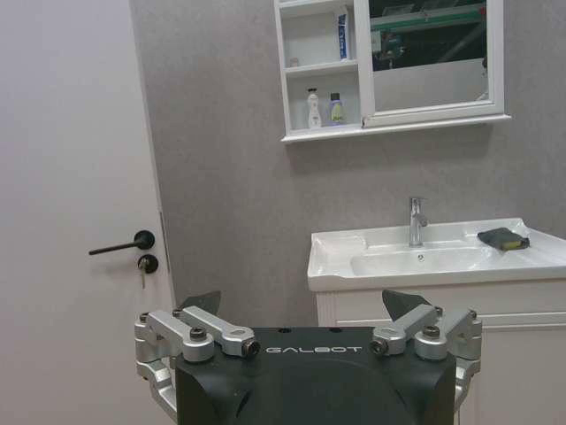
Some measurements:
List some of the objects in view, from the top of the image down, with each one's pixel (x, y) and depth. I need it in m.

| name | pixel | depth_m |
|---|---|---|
| blue toothpaste tube | [341, 13] | 1.240 |
| white vanity cabinet | [414, 65] | 1.189 |
| white pump bottle | [315, 117] | 1.265 |
| silver faucet | [417, 220] | 1.268 |
| black door handle | [143, 239] | 0.870 |
| white door | [82, 251] | 0.886 |
| white sink | [450, 253] | 1.234 |
| white vanity cabinet | [521, 380] | 0.965 |

